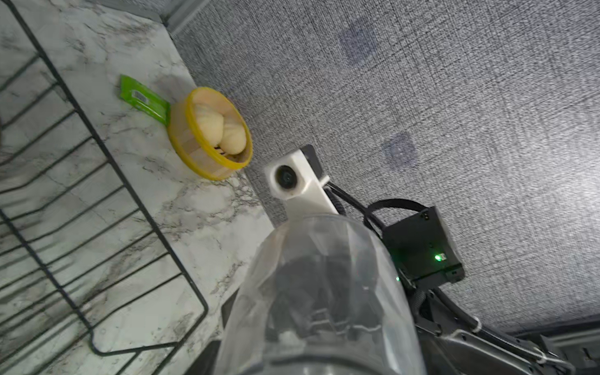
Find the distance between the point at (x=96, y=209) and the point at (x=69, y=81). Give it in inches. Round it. 7 in
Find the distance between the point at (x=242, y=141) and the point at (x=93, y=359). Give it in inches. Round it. 15 in
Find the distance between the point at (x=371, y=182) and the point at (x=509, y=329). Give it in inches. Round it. 18 in
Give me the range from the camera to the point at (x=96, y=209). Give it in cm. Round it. 35 cm
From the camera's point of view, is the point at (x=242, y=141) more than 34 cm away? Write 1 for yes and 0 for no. 1
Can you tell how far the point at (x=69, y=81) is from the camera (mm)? 387 mm
